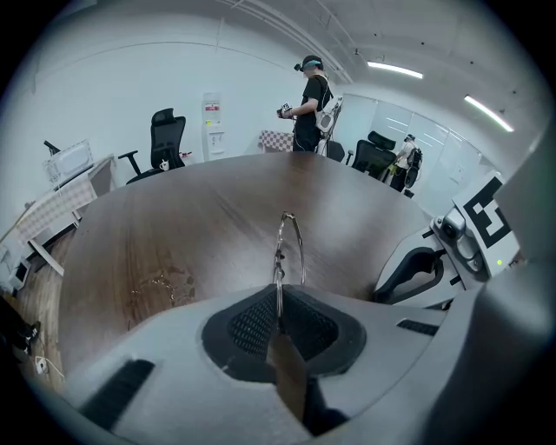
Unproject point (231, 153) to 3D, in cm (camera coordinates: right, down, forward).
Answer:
(-82.5, -116.3, 212.3)

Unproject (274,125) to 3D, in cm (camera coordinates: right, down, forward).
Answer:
(-8.3, -198.5, 245.2)

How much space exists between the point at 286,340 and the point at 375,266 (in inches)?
7.33

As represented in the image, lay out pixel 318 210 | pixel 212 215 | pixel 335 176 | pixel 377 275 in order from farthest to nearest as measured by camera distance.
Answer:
1. pixel 335 176
2. pixel 318 210
3. pixel 212 215
4. pixel 377 275

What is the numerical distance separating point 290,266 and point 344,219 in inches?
7.25

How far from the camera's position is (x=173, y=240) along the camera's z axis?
175 millimetres

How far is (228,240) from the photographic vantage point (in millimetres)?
196

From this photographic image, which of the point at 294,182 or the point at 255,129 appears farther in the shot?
the point at 255,129

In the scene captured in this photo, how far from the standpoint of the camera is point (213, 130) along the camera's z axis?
159.3cm

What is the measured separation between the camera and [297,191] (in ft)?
1.151

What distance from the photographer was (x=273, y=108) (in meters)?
2.191

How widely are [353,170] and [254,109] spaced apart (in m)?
2.305

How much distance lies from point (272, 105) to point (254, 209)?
2924mm

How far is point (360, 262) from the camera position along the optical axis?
196 millimetres

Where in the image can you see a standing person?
(308, 101)

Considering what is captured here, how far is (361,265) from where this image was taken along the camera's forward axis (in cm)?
19.1

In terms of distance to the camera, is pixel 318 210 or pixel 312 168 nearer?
pixel 318 210

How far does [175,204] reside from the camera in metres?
0.240
